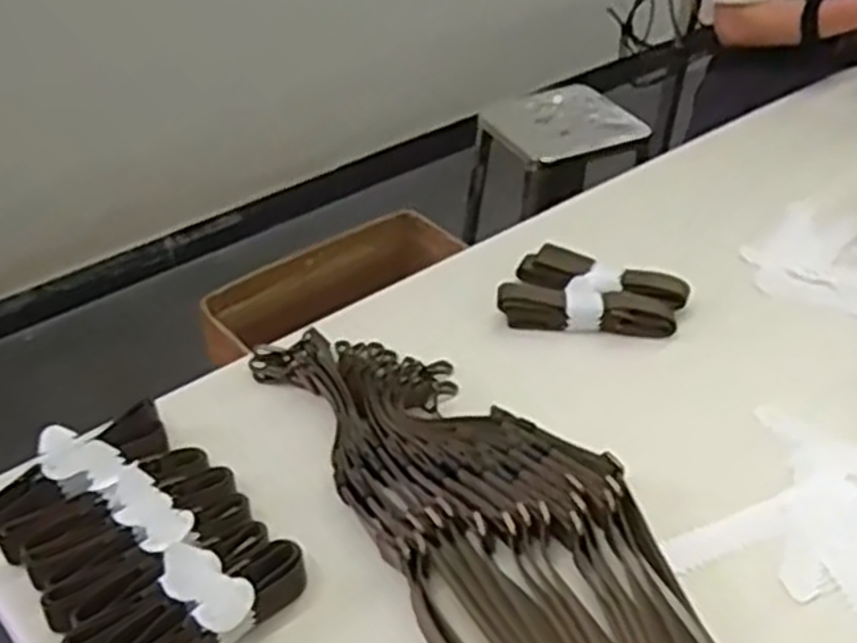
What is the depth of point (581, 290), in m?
1.016
